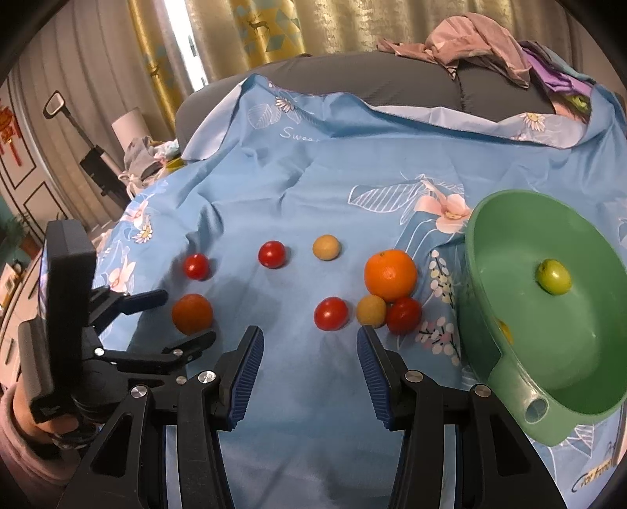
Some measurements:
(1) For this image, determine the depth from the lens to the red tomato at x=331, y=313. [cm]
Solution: 18.4 cm
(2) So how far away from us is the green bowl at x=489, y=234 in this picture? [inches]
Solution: 6.8 in
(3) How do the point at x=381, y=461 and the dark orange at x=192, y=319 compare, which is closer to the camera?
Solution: the point at x=381, y=461
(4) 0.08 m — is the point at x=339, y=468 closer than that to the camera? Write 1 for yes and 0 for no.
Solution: 0
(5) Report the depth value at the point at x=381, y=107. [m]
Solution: 0.403 m
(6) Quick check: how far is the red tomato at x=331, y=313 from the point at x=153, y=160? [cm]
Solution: 73.4 cm
